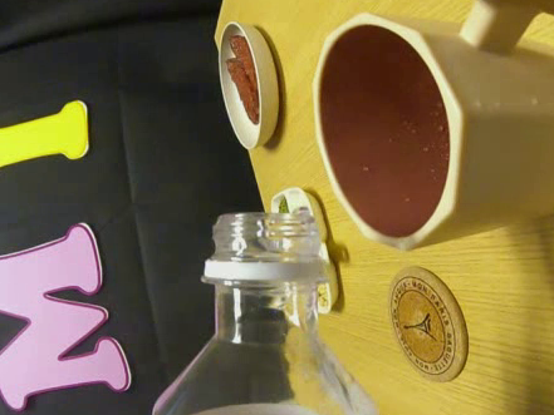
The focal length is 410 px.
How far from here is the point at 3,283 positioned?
681mm

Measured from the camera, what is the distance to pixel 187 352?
687mm

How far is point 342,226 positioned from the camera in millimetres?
434

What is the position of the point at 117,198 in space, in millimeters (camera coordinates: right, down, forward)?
(-313, -30, 777)

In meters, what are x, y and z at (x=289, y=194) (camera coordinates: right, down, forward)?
(0.016, -0.019, 0.527)

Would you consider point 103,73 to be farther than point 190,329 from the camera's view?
Yes

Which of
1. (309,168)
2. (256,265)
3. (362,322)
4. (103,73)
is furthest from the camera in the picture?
(103,73)

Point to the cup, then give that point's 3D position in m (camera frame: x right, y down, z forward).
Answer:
[460, 129], at (0.051, -0.027, 0.106)

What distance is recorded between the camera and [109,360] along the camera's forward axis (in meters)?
0.66

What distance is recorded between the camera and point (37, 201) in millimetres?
752

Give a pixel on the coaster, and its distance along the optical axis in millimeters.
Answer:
[429, 324], 305 millimeters

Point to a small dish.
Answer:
[249, 84]

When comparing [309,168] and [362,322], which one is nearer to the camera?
[362,322]

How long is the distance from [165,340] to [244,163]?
1.412 feet

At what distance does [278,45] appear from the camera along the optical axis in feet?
1.63

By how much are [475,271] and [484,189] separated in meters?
0.16

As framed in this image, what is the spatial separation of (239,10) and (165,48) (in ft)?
1.36

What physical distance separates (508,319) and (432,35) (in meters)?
0.21

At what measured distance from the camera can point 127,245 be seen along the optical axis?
0.74m

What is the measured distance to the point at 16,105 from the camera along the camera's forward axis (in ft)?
2.73
